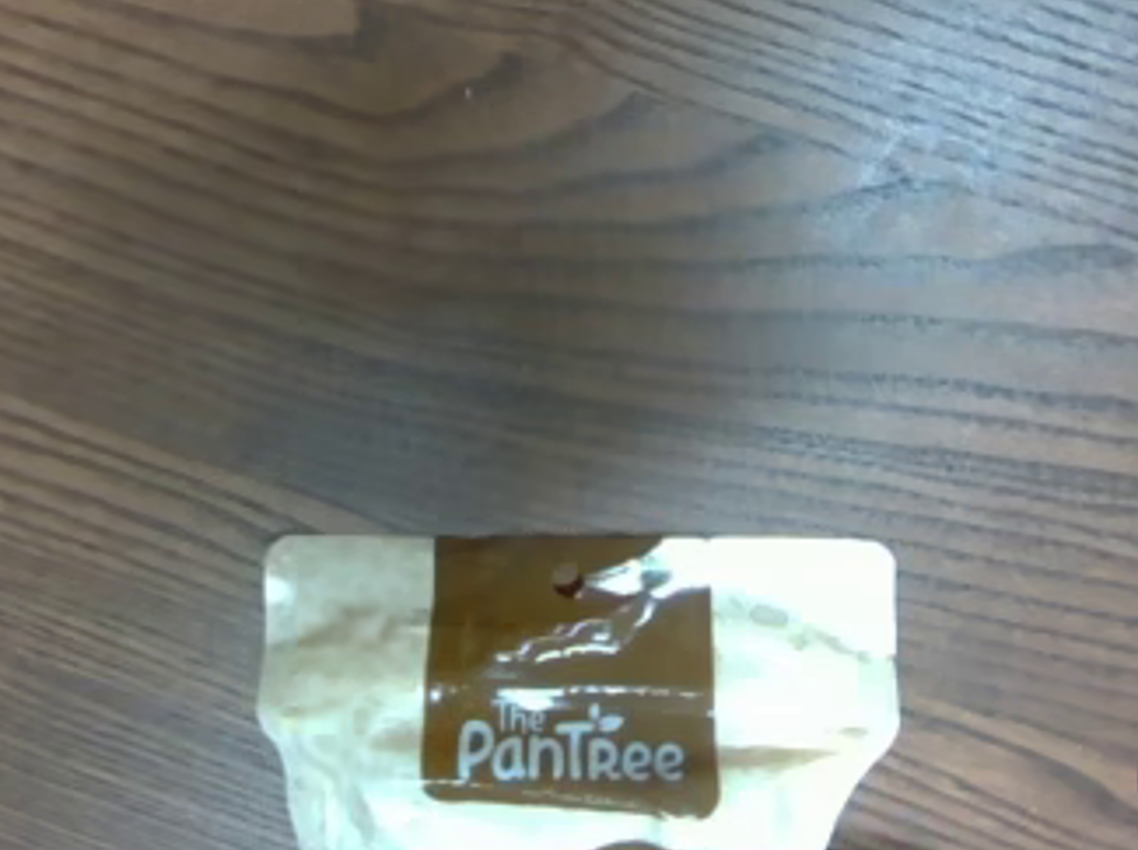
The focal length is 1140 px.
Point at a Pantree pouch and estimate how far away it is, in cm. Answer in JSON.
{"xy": [579, 715], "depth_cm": 27.2}
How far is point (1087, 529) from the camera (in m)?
0.273
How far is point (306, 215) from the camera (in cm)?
27.8
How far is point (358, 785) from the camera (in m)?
0.286
